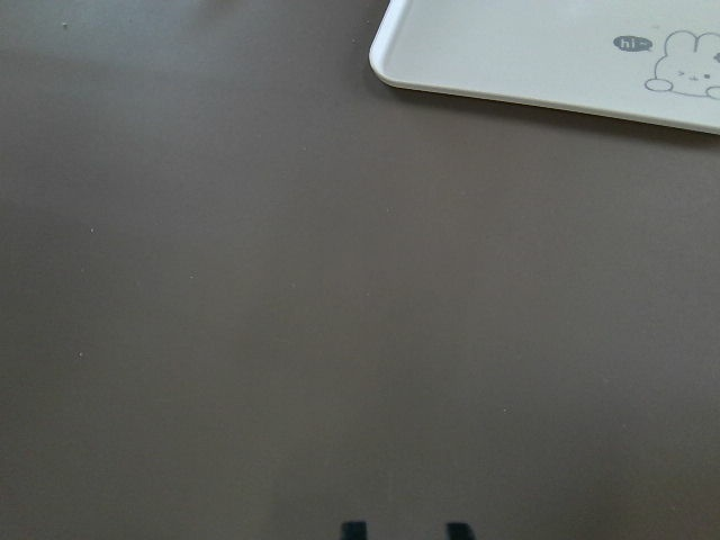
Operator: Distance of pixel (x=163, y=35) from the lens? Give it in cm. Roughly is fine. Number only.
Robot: 52
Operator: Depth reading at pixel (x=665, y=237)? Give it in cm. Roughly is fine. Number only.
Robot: 35
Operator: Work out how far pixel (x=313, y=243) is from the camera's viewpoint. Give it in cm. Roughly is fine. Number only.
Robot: 40
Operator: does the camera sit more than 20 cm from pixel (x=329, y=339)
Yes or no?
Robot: yes
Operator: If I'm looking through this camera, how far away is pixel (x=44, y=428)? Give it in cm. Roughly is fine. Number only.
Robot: 38
